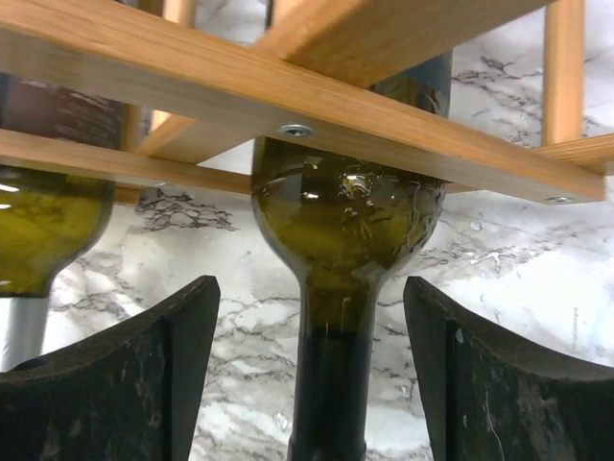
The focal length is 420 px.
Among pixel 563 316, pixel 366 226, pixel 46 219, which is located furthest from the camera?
pixel 563 316

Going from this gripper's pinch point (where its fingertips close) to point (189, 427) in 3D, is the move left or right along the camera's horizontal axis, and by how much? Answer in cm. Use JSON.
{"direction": "left", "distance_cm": 3.6}

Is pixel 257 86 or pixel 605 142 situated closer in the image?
pixel 257 86

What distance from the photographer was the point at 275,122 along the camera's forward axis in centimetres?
8.4

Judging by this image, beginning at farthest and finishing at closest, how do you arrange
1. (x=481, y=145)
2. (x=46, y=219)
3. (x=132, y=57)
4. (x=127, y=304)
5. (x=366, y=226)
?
(x=127, y=304)
(x=46, y=219)
(x=366, y=226)
(x=481, y=145)
(x=132, y=57)

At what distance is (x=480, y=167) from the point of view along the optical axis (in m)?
0.106

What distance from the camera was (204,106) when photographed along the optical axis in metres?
0.078

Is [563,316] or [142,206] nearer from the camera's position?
[563,316]

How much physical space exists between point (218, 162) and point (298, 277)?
0.133m

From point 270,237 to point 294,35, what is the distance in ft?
0.308

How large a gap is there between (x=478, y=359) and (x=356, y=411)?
0.086 meters

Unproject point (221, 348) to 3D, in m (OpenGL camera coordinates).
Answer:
(-0.051, -0.071, -0.252)

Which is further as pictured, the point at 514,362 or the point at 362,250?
the point at 362,250

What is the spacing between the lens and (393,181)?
136 millimetres

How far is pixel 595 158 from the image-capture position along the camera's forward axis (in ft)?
0.406

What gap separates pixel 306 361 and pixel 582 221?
16.7 centimetres

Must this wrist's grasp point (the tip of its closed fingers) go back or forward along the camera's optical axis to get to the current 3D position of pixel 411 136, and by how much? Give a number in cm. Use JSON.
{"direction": "back", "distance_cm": 5.9}

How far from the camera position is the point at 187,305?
0.384ft

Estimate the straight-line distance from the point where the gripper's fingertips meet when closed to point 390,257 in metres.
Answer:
0.030

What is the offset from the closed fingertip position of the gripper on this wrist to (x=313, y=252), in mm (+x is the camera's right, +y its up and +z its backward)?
(0, 12, 4)

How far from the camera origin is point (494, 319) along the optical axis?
218mm

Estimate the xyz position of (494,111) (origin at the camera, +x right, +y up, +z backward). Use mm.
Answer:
(106, 67, -228)

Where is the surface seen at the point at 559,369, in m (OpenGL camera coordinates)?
(0.041, -0.022, -0.065)

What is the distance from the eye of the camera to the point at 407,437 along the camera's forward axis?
0.223 m

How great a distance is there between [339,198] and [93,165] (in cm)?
9.0

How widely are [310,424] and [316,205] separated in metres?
0.078

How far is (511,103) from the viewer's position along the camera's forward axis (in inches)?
8.91
